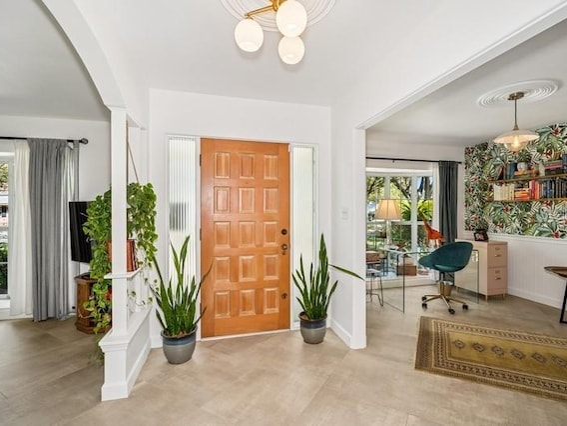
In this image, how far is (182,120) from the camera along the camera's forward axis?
10.1 feet

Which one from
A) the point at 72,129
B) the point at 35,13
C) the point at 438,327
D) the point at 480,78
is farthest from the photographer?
the point at 72,129

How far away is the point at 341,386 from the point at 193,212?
2071 mm

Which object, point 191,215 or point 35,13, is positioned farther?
point 191,215

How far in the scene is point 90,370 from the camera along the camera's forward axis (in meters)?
2.64

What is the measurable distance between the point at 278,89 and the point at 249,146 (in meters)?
0.65

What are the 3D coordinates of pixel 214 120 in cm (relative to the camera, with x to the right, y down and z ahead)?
(-70, -94, 316)

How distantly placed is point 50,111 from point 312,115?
308 cm

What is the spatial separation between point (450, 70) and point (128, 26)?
2.02 meters

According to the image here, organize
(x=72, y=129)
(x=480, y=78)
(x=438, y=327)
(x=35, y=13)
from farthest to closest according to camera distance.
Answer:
(x=72, y=129), (x=438, y=327), (x=480, y=78), (x=35, y=13)

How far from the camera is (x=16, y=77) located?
2.85 meters

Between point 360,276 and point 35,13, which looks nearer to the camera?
point 35,13

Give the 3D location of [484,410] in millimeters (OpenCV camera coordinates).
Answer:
(1338, 1309, 1995)

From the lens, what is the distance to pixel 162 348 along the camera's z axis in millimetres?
2951

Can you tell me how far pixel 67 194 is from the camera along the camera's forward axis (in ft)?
13.1

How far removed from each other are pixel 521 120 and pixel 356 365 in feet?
12.4

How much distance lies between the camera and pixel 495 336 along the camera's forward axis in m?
3.16

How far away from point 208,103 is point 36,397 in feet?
9.07

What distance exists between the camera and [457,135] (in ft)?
15.4

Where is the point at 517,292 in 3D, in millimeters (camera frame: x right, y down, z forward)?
(3603, 1220, 4597)

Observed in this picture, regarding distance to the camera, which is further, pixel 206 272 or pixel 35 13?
pixel 206 272

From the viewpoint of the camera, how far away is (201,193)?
318cm

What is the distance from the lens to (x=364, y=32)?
6.76ft
